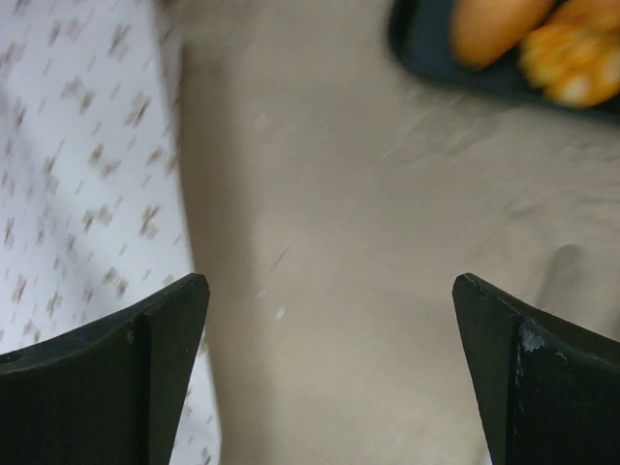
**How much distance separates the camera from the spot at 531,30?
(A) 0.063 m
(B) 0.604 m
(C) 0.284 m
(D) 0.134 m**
(C)

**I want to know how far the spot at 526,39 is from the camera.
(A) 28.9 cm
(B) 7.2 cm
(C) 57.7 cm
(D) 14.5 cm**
(A)

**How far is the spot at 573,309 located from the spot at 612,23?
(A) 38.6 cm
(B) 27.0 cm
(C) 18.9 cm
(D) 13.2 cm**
(C)

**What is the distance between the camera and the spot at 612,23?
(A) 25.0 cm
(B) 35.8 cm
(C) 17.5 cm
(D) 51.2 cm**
(A)

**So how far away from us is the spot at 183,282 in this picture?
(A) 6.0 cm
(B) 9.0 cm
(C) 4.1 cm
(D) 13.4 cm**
(D)

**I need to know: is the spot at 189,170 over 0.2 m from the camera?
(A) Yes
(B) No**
(A)

